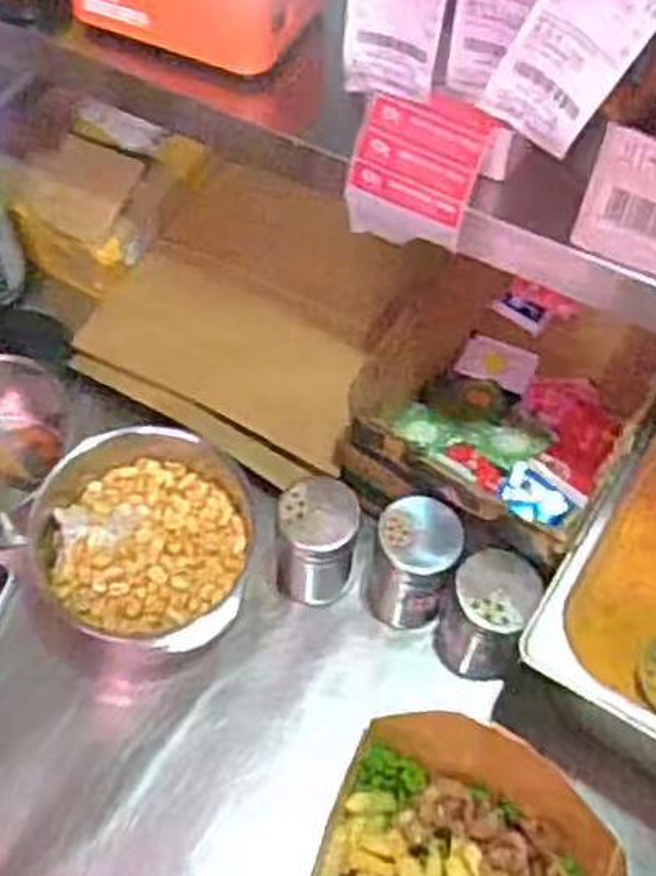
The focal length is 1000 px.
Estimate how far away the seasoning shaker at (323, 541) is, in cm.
80.3
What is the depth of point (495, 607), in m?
0.729
